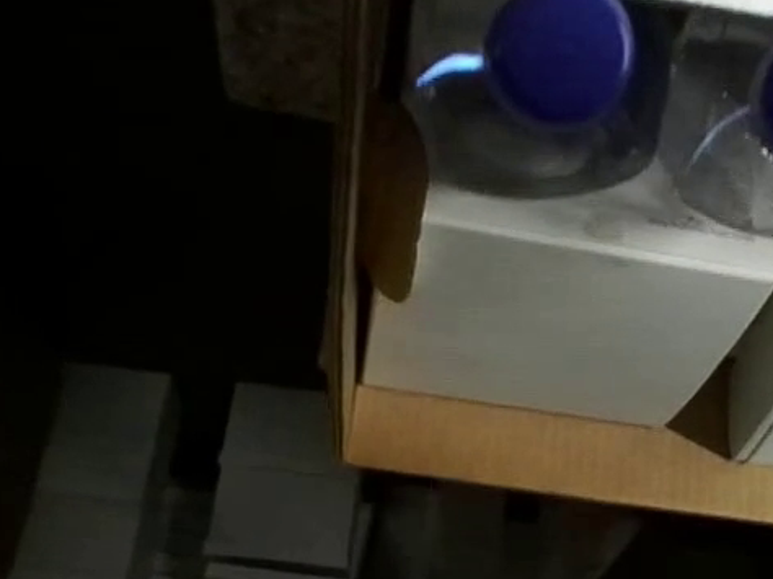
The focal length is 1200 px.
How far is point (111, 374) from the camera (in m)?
3.274
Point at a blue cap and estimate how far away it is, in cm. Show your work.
Location: (561, 43)
Edge pixels: (485, 51), (633, 51)
Size in the image = 633 - 485 = 148 px
True size ≈ 3.1 cm
Distance from the camera = focal length × true size / size in the image = 1200 × 3.1 / 148 = 25.1 cm
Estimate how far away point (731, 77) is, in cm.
29.6
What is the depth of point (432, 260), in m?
0.435
